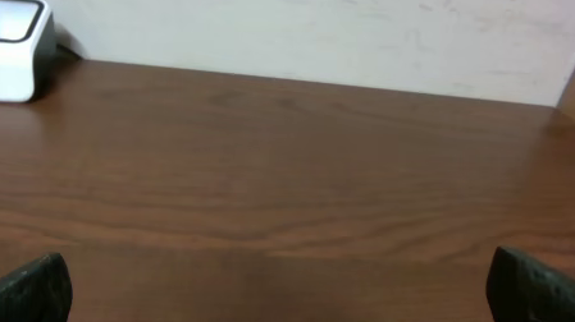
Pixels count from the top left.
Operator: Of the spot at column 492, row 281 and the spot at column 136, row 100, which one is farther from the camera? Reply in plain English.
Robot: Between the spot at column 136, row 100 and the spot at column 492, row 281, the greater distance from the camera belongs to the spot at column 136, row 100.
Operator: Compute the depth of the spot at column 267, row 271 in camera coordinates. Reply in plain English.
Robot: In this image, the depth of the spot at column 267, row 271 is roughly 12.3 inches.
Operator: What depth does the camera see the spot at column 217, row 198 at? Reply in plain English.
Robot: Relative to the camera, the spot at column 217, row 198 sits at a depth of 14.6 inches.
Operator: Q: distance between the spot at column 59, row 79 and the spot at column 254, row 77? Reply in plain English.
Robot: A string stretched from the spot at column 59, row 79 to the spot at column 254, row 77 would measure 10.2 inches.
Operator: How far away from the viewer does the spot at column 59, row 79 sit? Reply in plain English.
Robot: The camera sees the spot at column 59, row 79 at a depth of 20.2 inches.
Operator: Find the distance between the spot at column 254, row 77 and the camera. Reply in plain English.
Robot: The range from the camera to the spot at column 254, row 77 is 23.8 inches.
